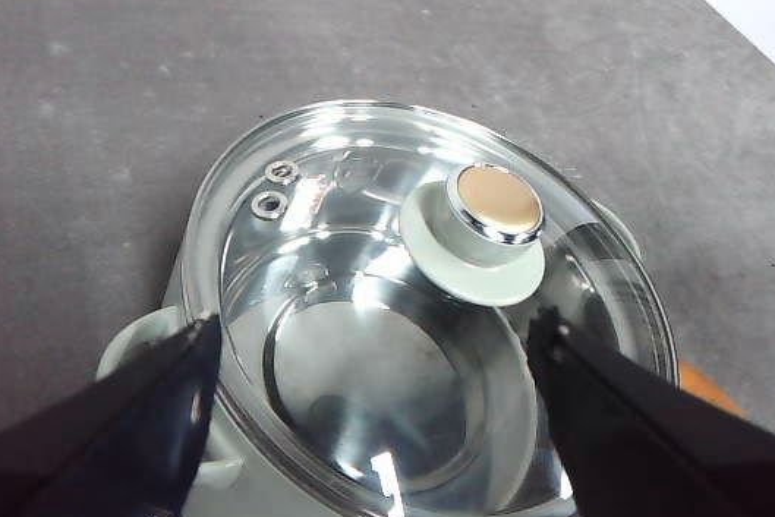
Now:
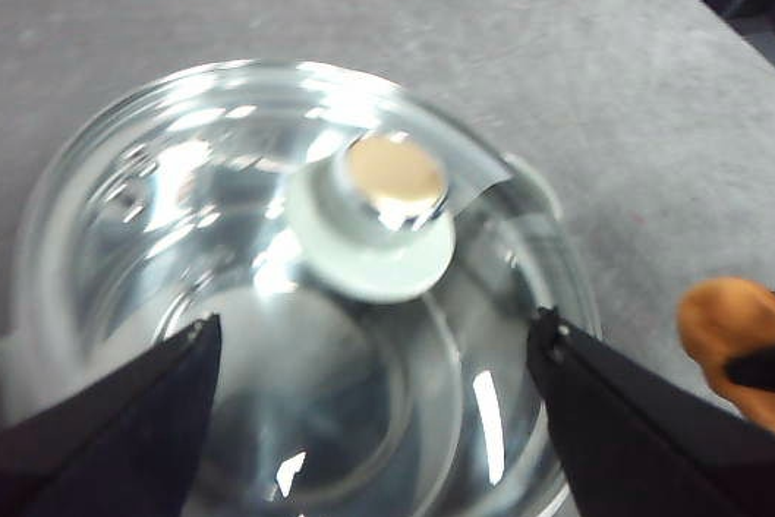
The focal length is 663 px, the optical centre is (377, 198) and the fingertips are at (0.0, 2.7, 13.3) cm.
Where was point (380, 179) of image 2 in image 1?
[485, 203]
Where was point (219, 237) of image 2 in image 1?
[328, 252]
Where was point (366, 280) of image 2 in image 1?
[466, 290]
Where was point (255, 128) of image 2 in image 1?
[370, 159]
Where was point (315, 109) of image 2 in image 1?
[425, 146]
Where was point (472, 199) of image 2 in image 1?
[560, 236]
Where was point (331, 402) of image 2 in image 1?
[415, 407]
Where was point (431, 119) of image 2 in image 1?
[525, 161]
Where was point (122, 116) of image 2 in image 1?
[266, 137]
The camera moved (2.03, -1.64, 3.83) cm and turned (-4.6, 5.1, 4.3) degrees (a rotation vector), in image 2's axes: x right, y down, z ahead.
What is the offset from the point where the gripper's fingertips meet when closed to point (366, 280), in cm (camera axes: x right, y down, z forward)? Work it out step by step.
In image 1: (466, 290)
Lens distortion: small
Corrected for the turn = (466, 290) rotated by (4.6, -5.1, -4.3) degrees = (411, 231)
Parallax in y = 231 - 280 = -49 px
Pixels from centre = 231 - 198 = 33 px
Depth = (focal length * move down - pixels from centre * move ahead) / parallax = (663 * (-1.64) - 33 * 3.83) / (-49) = (-1087.32 - 126.39) / (-49) = -1213.71 / (-49) = 24.8 cm
Right of the camera = (x - centre x) * depth / focal length = (366 - 377) * 24.8 / 663 = -0.4 cm
Down from the camera = (y - centre y) * depth / focal length = (280 - 198) * 24.8 / 663 = 3.1 cm
Offset = (right, down, depth) - fingertips = (-0.4, 3.1, 24.8) - (0.0, 2.7, 13.3) = (-0.4, 0.4, 11.5) cm
Between the fingers? no
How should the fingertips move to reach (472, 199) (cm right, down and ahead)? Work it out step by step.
In image 1: (560, 236)
Lens distortion: small
Corrected for the turn = (560, 236) rotated by (4.6, -5.1, -4.3) degrees = (498, 171)
Parallax in y = 171 - 199 = -28 px
Pixels from centre = 171 - 198 = -27 px
Depth = (focal length * move down - pixels from centre * move ahead) / parallax = (663 * (-1.64) - (-27) * 3.83) / (-28) = (-1087.32 - (-103.41)) / (-28) = -983.91 / (-28) = 35.1 cm
Right of the camera = (x - centre x) * depth / focal length = (472 - 377) * 35.1 / 663 = 5.0 cm
Down from the camera = (y - centre y) * depth / focal length = (199 - 198) * 35.1 / 663 = 0.1 cm
Offset = (right, down, depth) - fingertips = (5.0, 0.1, 35.1) - (0.0, 2.7, 13.3) = (5.0, -2.6, 21.8) cm
Between the fingers? no
